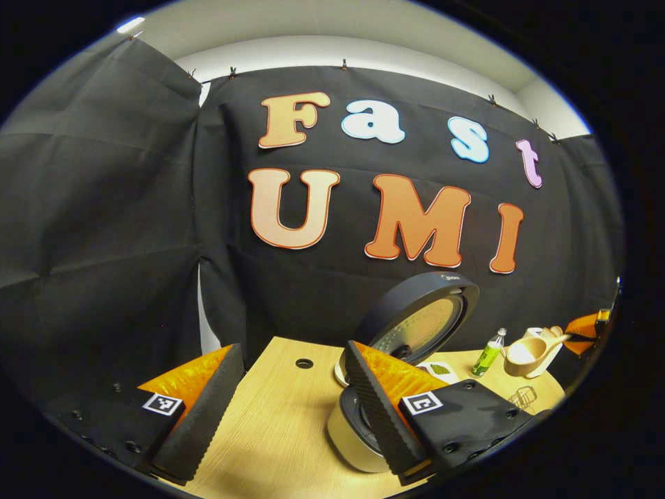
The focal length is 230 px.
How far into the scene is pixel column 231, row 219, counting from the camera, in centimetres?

About 83.5 cm from the camera.

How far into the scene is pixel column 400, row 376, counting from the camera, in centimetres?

About 9.9 cm from the camera.

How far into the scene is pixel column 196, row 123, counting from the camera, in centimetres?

About 71.0 cm from the camera.

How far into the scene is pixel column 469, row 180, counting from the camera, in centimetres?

About 65.2 cm from the camera.

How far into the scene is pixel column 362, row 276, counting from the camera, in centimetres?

About 74.1 cm from the camera.

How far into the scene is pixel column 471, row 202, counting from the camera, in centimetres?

About 66.1 cm from the camera.

